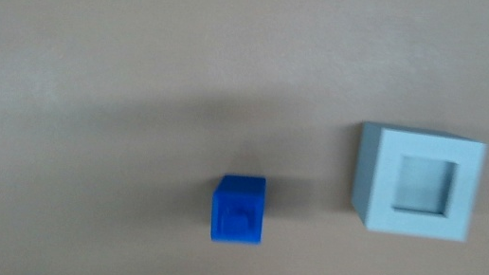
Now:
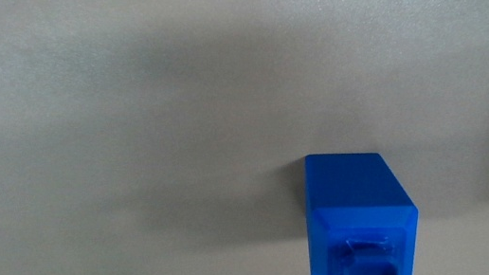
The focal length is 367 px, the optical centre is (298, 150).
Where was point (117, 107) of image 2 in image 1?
[123, 137]
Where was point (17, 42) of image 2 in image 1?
[76, 97]
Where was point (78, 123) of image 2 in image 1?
[99, 143]
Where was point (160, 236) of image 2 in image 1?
[133, 215]
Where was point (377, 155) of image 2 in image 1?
[263, 178]
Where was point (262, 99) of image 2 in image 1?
[203, 141]
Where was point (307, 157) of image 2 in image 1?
[224, 176]
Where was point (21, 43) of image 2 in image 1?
[78, 97]
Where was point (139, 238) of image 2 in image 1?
[120, 215]
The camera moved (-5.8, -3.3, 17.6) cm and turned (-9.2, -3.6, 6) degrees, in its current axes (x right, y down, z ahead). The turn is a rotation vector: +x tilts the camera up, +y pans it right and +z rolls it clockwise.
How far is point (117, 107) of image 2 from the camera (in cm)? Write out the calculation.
In image 1: (123, 137)
Lens distortion: small
Without the rotation = (123, 137) rotated by (9.2, 3.6, -6) degrees = (145, 96)
Shift in x = 145 - 117 = 28 px
Pixels from centre = 145 - 298 = -153 px
Depth = (focal length * move right - pixels from centre * move ahead) / shift = (367 * (-5.8) - (-153) * 17.6) / 28 = (-2128.6 - (-2692.8)) / 28 = 564.2 / 28 = 20.2 cm
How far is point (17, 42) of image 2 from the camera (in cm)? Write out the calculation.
In image 1: (76, 97)
Lens distortion: small
Without the rotation = (76, 97) rotated by (9.2, 3.6, -6) degrees = (93, 61)
Shift in x = 93 - 17 = 76 px
Pixels from centre = 93 - 298 = -205 px
Depth = (focal length * move right - pixels from centre * move ahead) / shift = (367 * (-5.8) - (-205) * 17.6) / 76 = (-2128.6 - (-3608)) / 76 = 1479.4 / 76 = 19.5 cm
